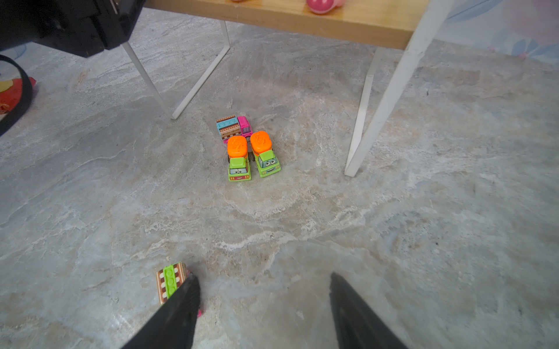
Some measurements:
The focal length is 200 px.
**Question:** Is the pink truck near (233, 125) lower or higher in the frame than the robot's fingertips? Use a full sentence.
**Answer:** The pink truck near (233, 125) is higher in the frame.

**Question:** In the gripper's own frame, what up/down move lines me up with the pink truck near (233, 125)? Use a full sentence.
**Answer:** In gripper coordinates, the vertical correction needed to align with the pink truck near (233, 125) is 2.1 centimetres up.

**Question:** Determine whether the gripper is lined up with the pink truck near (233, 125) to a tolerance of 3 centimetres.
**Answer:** No.

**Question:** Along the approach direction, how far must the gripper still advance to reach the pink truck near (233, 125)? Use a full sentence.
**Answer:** The axial distance from the jaws to the pink truck near (233, 125) is 20.8 centimetres.

